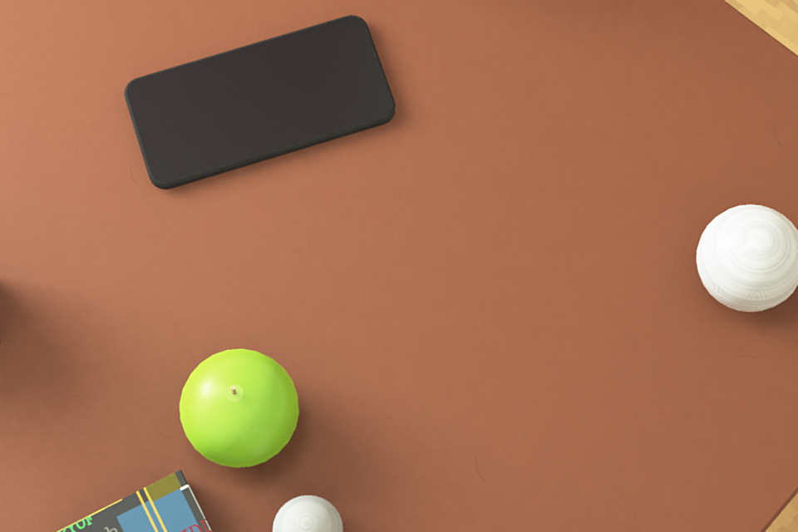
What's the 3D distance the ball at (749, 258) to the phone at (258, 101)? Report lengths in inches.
12.5

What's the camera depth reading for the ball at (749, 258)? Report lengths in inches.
43.6

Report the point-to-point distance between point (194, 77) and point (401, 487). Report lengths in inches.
11.4

